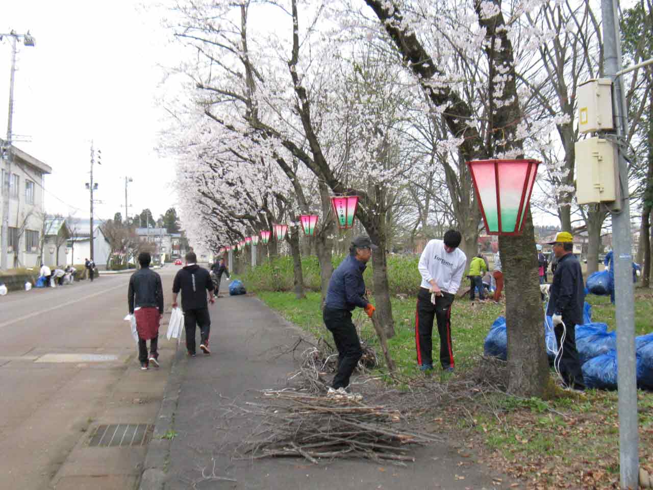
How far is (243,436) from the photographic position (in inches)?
216

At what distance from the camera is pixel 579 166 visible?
396cm

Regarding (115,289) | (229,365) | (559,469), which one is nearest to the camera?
(559,469)

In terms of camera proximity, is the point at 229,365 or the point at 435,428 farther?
the point at 229,365

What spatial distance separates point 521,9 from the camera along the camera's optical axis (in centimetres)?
682

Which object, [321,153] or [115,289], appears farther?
[115,289]

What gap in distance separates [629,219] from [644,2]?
1629cm

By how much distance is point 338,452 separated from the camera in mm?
4824

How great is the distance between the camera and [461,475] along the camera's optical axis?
4.39 metres

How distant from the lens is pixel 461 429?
17.7ft

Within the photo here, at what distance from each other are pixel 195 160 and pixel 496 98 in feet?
62.6

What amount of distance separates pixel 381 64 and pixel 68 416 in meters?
10.2

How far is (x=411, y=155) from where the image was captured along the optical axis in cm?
2019

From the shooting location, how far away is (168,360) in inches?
416

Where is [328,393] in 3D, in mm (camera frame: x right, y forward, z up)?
(17, 5645, -1384)

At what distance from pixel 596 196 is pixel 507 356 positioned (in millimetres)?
2574

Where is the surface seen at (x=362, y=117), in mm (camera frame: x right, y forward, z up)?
(844, 14039, 2946)

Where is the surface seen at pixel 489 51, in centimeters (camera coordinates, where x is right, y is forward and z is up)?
(162, 603, 193)

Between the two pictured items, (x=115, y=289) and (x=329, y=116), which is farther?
(x=115, y=289)

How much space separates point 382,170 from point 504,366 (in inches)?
369

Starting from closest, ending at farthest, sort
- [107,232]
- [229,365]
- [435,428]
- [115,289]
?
[435,428]
[229,365]
[115,289]
[107,232]

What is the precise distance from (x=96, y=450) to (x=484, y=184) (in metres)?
4.25

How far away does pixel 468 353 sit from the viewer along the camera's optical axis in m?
8.85
